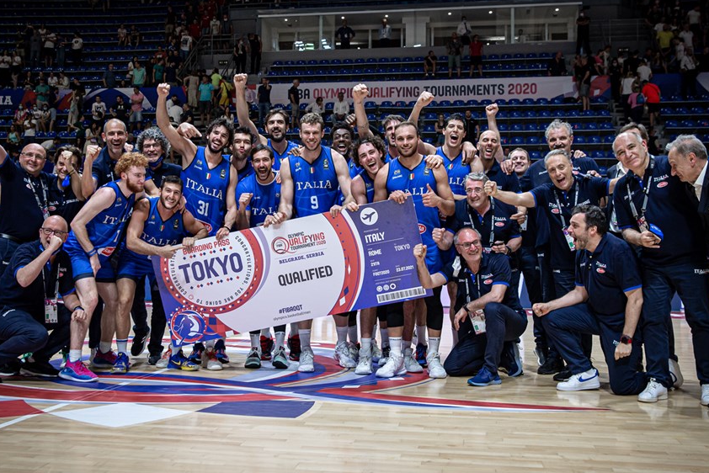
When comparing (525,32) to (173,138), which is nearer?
(173,138)

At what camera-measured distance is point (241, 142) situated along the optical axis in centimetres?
673

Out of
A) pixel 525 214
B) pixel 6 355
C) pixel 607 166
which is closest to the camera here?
pixel 6 355

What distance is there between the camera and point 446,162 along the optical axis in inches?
274

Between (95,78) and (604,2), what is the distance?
54.0ft

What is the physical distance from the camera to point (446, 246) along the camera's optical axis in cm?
641

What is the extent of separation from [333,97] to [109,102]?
22.2ft

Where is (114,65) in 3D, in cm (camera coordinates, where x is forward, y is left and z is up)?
(2361, 806, 575)

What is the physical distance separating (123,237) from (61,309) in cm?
87

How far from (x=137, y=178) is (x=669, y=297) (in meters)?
4.59

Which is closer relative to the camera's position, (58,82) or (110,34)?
(58,82)

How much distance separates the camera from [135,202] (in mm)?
6522

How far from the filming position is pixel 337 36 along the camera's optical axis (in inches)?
931

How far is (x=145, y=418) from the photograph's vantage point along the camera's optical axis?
4.76 metres

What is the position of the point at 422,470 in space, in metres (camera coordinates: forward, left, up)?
(3.68, -0.36, -1.23)

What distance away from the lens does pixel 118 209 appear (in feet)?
21.0

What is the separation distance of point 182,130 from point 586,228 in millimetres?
3946

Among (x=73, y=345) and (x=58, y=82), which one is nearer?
(x=73, y=345)

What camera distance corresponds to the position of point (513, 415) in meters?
4.91

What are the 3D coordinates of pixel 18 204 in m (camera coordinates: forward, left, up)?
(6.19, 2.96, 0.28)

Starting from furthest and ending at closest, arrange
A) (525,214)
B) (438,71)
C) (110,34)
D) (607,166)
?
(110,34)
(438,71)
(607,166)
(525,214)

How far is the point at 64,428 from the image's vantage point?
449cm

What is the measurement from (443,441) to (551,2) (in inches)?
801
